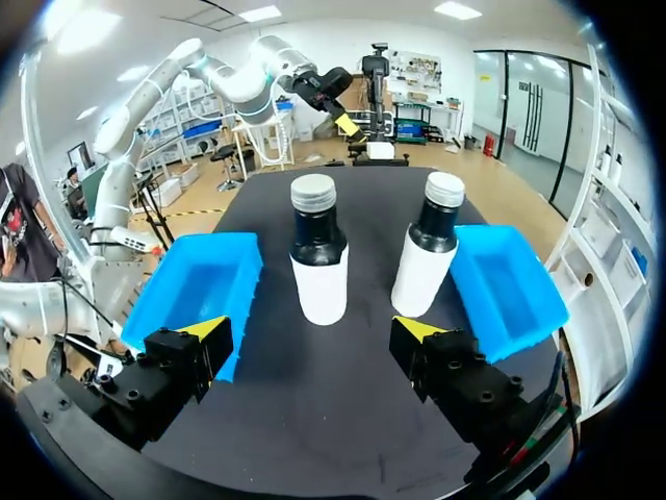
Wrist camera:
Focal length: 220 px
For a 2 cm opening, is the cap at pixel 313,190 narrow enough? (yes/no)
No

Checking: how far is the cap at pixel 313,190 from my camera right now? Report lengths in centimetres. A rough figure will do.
Along the camera's viewing axis, the cap at pixel 313,190 is 18 cm out.

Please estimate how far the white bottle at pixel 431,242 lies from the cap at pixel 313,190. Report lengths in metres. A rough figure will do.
The straight-line distance between the white bottle at pixel 431,242 and the cap at pixel 313,190 is 0.13 m.

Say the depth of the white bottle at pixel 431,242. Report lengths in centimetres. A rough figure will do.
The white bottle at pixel 431,242 appears at a camera distance of 21 cm.

